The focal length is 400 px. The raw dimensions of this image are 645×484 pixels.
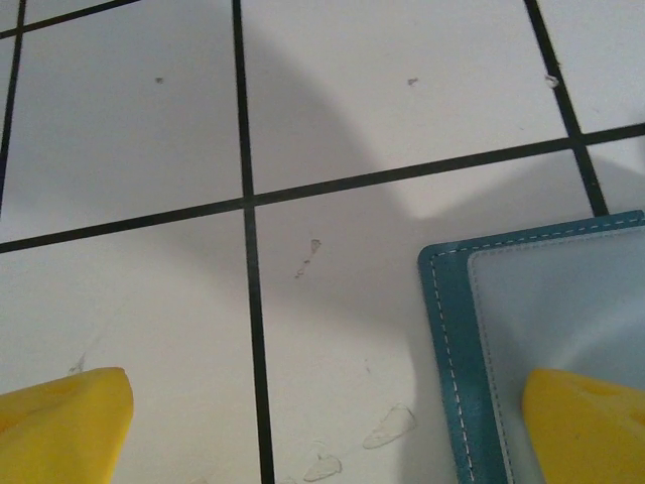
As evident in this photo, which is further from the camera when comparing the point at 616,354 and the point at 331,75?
the point at 331,75

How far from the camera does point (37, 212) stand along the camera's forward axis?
0.477 feet

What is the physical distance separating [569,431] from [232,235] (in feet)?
0.33

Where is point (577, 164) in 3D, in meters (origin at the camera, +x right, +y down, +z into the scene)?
(0.073, -0.023, 0.112)

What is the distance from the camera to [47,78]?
16.2 centimetres

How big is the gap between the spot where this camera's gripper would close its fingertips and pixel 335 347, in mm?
20

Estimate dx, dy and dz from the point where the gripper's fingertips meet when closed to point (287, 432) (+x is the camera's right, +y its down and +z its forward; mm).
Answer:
(-10, 17, 15)

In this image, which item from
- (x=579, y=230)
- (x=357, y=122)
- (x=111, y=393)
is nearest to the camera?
(x=111, y=393)

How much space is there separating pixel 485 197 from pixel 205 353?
9.5 centimetres

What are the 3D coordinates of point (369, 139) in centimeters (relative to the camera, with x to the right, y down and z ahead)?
(1.6, -3.3, 12.7)

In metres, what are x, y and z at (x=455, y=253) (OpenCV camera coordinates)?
(0.038, 0.003, 0.112)

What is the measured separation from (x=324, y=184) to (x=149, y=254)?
6.2 cm

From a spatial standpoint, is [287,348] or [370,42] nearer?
[287,348]

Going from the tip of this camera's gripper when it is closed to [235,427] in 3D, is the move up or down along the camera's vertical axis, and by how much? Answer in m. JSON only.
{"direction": "down", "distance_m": 0.017}

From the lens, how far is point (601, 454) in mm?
70

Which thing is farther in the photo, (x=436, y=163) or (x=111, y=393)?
(x=436, y=163)

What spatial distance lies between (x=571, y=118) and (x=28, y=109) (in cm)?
19.8

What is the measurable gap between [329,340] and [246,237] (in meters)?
0.04

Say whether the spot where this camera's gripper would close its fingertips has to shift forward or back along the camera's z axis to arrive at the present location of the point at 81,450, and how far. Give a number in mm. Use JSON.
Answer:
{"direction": "back", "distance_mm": 17}

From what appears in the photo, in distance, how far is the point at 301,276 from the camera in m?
0.12

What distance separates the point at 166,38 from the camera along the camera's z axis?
0.15 meters

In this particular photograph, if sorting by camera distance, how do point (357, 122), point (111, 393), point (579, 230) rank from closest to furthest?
1. point (111, 393)
2. point (579, 230)
3. point (357, 122)

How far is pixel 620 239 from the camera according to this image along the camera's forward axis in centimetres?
10.5

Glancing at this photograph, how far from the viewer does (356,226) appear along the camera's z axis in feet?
0.40

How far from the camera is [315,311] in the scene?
0.381 ft

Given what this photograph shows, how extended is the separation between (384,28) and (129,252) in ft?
0.38

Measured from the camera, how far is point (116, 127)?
0.487ft
